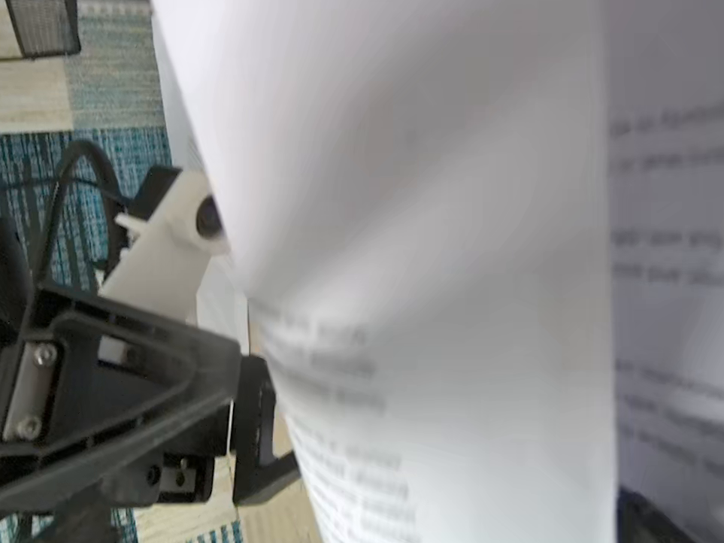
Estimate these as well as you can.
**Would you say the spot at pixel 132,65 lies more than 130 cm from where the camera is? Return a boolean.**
false

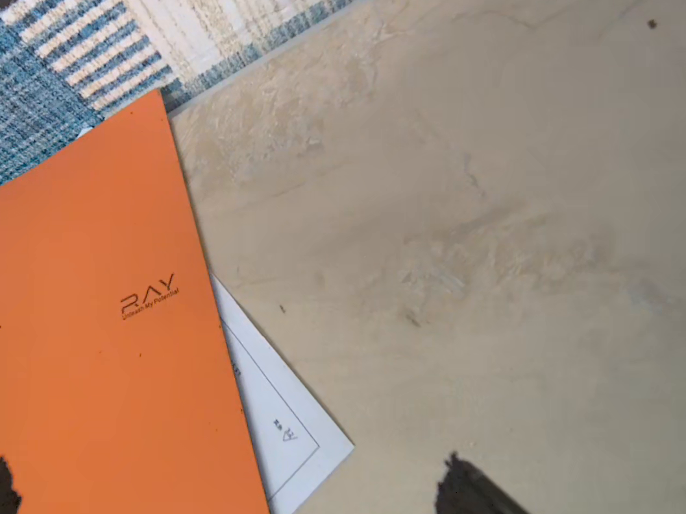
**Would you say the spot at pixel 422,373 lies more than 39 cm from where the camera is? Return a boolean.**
false

